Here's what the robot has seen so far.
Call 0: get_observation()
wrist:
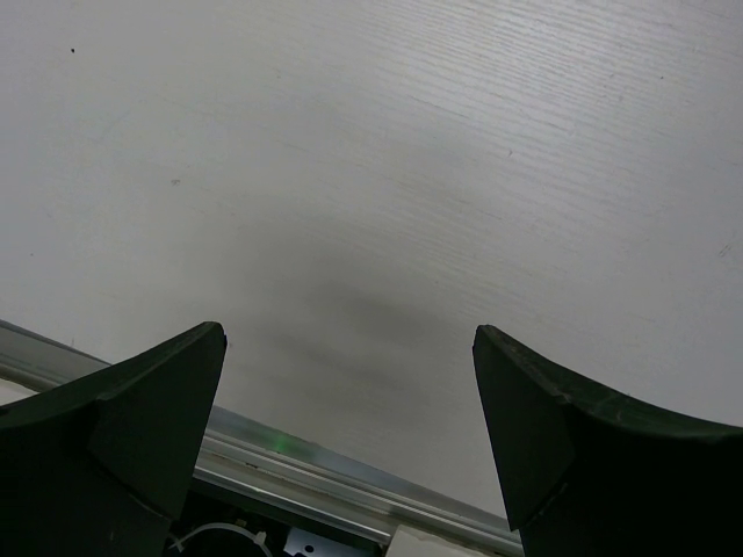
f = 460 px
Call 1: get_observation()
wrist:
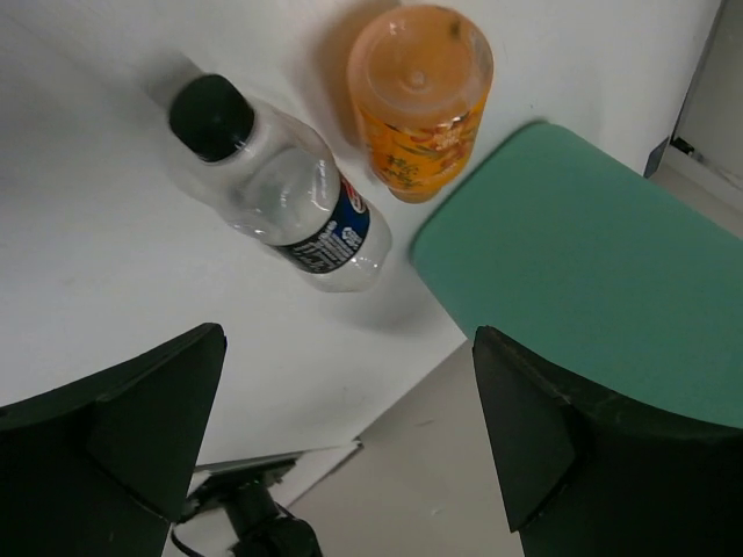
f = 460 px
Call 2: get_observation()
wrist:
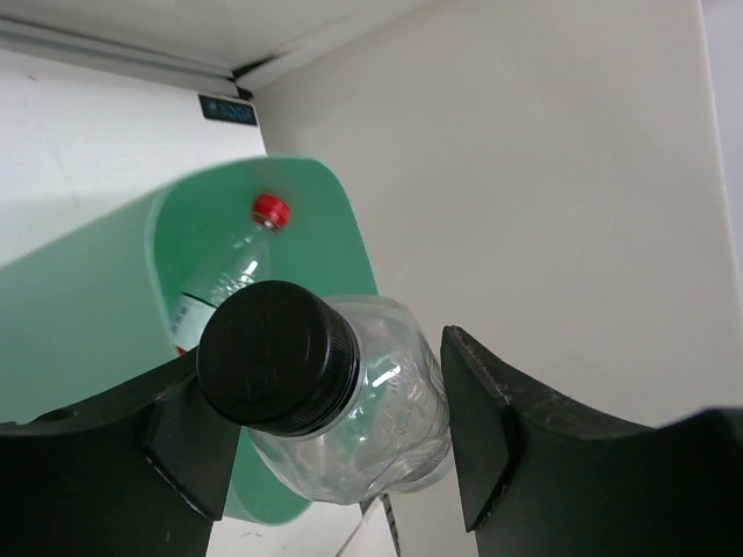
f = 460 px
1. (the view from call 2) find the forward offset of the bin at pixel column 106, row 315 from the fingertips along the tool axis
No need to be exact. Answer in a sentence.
The axial distance from the jaws to the bin at pixel column 106, row 315 is 2 inches.
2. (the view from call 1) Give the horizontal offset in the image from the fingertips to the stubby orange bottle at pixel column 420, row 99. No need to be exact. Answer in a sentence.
Measured left/right from the fingertips, the stubby orange bottle at pixel column 420, row 99 sits 1 inch to the right.
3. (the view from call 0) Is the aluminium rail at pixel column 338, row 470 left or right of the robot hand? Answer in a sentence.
The aluminium rail at pixel column 338, row 470 lies to the gripper's left.
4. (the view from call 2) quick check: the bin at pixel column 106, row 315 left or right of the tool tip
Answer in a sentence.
The bin at pixel column 106, row 315 is positioned to the gripper's left.
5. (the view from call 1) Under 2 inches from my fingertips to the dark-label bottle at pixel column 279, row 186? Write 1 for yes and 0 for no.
0
